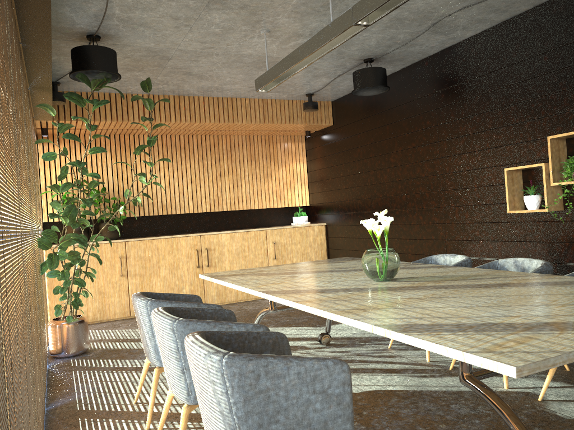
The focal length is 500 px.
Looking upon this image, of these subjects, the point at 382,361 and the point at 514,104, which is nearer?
the point at 382,361

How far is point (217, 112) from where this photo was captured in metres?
8.14

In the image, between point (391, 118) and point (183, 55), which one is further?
point (391, 118)

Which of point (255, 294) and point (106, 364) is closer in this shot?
point (255, 294)

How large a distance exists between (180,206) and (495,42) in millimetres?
5752

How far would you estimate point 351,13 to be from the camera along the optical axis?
3.77m

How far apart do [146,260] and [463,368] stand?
6.46 meters

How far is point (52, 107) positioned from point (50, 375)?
2.95 m

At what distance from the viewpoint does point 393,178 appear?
758cm

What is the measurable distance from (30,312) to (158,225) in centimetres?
606

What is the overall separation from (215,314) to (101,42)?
11.6ft

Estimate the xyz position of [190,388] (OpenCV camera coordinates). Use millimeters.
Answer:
(-558, 1004, 2867)

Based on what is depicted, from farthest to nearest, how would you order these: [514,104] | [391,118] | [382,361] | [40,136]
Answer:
[40,136]
[391,118]
[514,104]
[382,361]

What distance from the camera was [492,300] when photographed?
9.03 ft

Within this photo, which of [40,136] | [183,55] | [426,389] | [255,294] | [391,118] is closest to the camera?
[255,294]

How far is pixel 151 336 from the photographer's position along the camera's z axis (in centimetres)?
368

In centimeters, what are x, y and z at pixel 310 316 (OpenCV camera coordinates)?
(34, 146, 718)

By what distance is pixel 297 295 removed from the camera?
11.0 feet

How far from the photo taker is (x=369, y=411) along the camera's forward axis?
3.64m

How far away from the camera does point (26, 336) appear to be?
2.54 m

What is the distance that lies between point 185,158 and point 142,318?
5.88 meters

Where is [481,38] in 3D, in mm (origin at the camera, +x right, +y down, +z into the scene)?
(2306, -2100, 5903)

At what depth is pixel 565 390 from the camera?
149 inches
